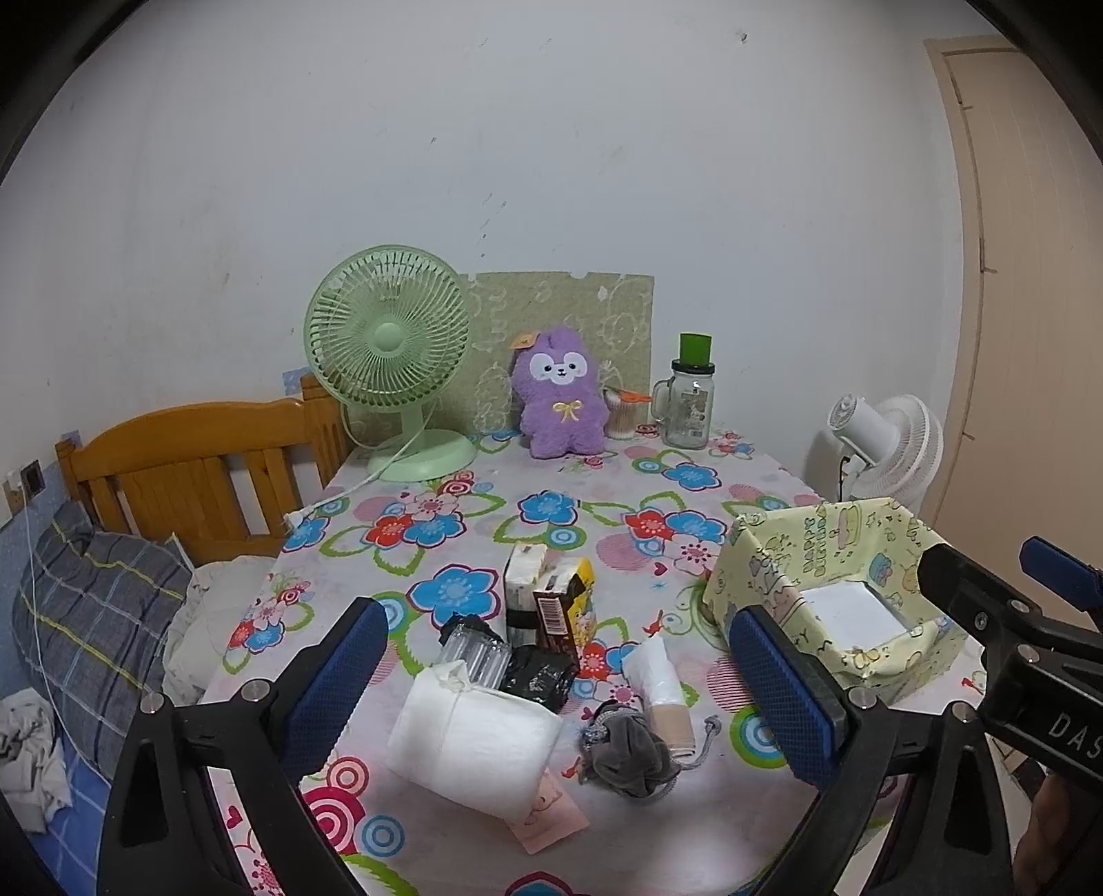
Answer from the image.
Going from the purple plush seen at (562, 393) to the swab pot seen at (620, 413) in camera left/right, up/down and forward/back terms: 9.8 cm right, 1.9 cm down and 6.6 cm forward.
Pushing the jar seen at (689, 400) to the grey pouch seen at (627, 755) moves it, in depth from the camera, closer
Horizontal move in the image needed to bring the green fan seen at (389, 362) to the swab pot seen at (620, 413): right.
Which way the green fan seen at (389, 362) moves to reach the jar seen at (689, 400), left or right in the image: right.
